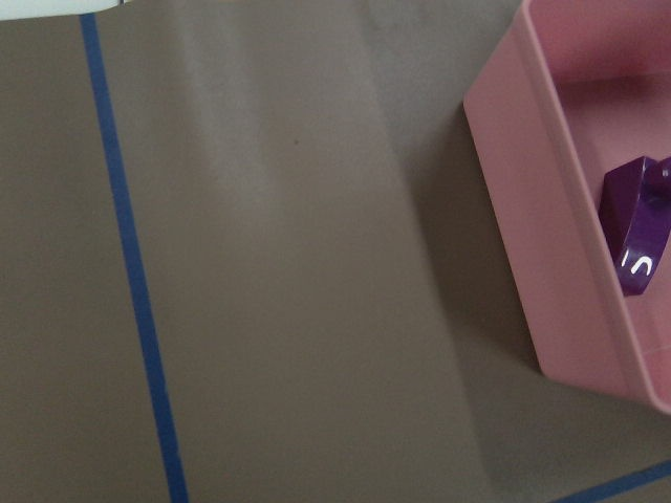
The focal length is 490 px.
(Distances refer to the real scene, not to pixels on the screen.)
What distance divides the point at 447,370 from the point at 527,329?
0.064m

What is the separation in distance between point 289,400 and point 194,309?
80 millimetres

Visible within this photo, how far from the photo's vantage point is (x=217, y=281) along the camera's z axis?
30.2 cm

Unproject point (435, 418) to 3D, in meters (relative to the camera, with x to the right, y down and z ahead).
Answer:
(0.063, 0.104, 0.309)

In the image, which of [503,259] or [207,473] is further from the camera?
[503,259]

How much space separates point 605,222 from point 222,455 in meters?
0.294

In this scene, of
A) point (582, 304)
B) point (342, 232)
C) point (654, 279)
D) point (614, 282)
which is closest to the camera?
point (614, 282)

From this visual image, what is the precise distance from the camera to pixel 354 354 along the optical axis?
0.308m

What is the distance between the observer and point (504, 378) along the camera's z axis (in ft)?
1.053

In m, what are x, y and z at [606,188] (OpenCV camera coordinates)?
(0.194, -0.048, 0.349)

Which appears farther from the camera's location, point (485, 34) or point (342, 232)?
point (485, 34)

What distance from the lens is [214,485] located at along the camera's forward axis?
28.1 cm

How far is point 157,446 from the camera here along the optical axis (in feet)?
0.920

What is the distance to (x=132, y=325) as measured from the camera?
290mm

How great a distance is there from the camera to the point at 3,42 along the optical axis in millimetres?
307

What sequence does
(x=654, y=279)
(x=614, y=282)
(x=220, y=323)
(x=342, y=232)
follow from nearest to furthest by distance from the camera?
(x=614, y=282), (x=220, y=323), (x=342, y=232), (x=654, y=279)

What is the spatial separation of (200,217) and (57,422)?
14.3 cm

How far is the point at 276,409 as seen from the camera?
0.966 ft

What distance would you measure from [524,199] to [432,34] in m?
0.149

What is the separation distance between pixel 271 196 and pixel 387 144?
0.090m

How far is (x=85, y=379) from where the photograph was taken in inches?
11.04

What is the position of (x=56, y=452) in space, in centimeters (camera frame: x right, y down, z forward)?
(-15.7, 11.1, 27.1)

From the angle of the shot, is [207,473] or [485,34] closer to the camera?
[207,473]
